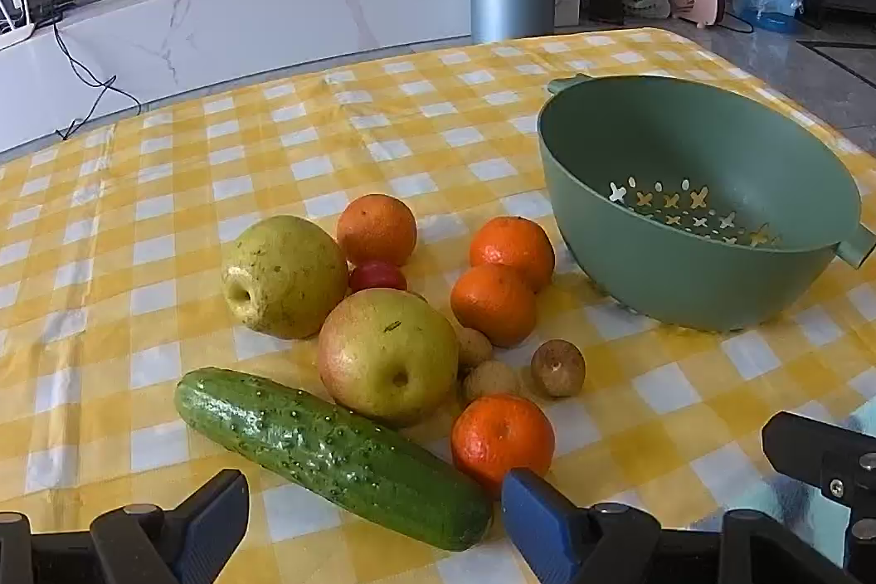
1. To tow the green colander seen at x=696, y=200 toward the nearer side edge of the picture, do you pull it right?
yes
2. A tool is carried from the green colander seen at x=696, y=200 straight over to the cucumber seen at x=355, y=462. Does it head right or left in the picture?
left
